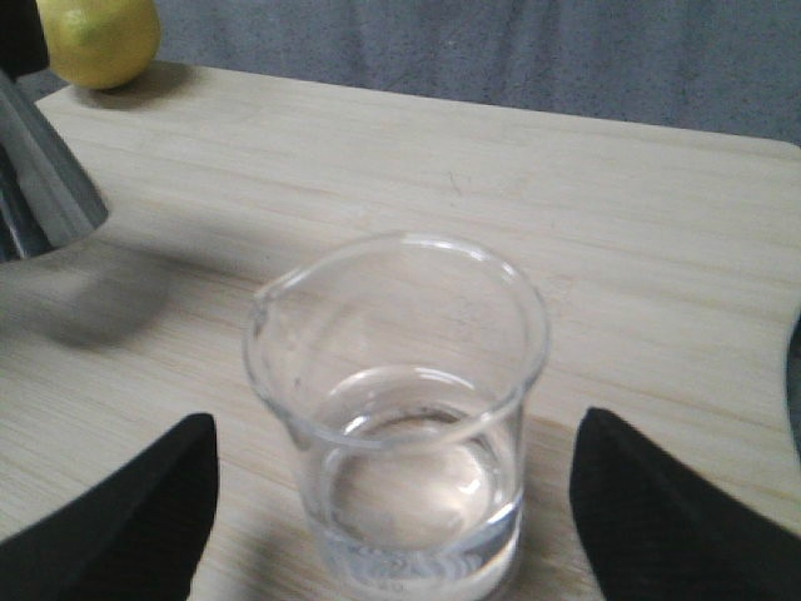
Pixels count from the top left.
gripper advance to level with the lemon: 23cm
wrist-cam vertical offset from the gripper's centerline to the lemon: 8cm up
